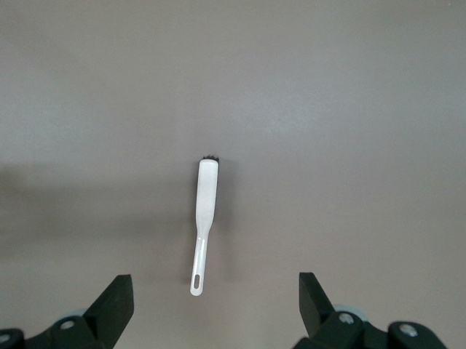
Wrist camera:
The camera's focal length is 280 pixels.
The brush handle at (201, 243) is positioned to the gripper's left.
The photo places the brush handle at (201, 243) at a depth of 59.4cm.
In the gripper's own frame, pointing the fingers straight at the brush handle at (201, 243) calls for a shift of 5.6cm left and 13.2cm down.
